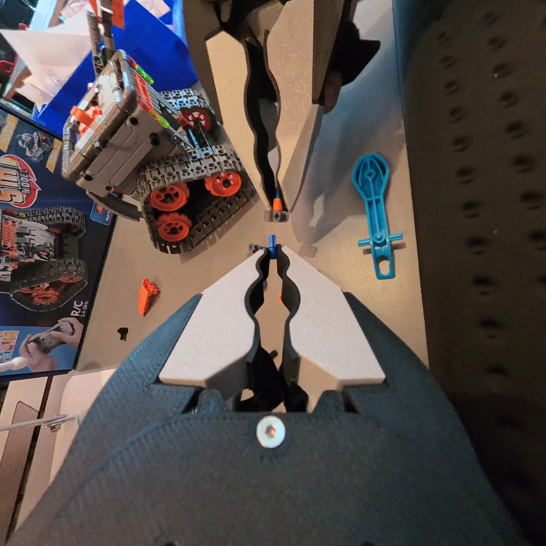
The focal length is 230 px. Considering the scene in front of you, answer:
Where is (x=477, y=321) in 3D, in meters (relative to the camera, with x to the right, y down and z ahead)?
(0.105, 0.025, 0.117)

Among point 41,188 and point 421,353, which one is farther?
point 41,188

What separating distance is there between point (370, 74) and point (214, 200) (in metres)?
0.189

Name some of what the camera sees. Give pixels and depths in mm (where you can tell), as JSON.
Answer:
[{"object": "small blue pin", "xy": [272, 247]}, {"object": "beige tabletop", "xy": [331, 177], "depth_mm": 200}]

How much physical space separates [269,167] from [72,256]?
33.3 centimetres

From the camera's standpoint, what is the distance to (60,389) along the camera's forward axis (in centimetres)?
34.0

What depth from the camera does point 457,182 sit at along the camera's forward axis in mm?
135

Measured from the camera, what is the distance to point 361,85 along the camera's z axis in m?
0.205

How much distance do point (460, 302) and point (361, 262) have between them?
0.210ft

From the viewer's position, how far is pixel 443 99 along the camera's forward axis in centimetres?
14.9

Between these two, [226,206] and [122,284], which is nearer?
[226,206]

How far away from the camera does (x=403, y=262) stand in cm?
15.9

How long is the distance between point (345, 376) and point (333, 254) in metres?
0.131

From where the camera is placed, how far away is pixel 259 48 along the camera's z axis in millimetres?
133

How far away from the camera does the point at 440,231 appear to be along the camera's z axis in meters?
0.136

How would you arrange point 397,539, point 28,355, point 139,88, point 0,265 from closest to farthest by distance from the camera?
point 397,539
point 139,88
point 0,265
point 28,355

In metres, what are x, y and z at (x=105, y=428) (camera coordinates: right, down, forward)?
(-0.039, 0.036, 0.053)

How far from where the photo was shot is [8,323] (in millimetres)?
277
